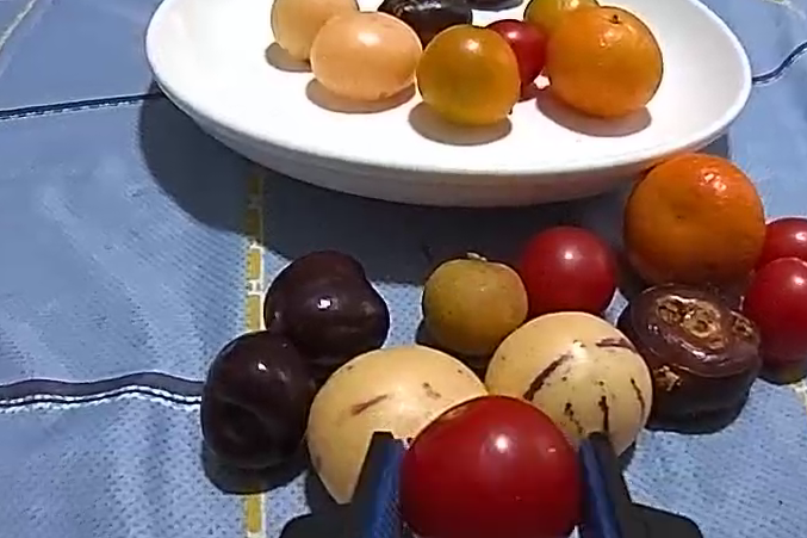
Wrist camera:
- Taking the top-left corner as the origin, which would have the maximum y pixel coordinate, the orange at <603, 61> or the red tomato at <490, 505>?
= the red tomato
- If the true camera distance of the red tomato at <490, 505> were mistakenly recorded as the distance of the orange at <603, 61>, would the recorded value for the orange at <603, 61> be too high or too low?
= too low
